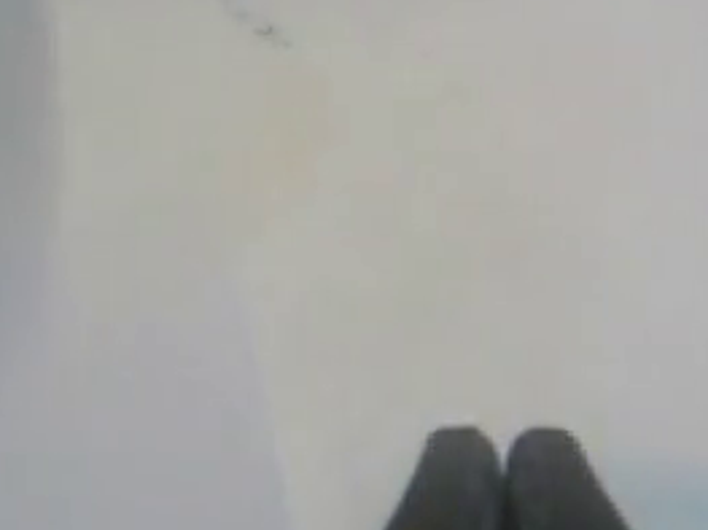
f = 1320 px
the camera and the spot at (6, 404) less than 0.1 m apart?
No
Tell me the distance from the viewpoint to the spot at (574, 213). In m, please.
Looks like 0.169 m.
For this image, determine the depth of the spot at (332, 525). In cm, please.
It's roughly 18.0 cm from the lens.
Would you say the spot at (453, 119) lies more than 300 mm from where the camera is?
No
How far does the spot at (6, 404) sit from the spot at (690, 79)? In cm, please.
Close to 11.5 cm.
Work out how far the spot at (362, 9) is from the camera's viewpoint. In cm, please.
Depth: 18.9 cm.
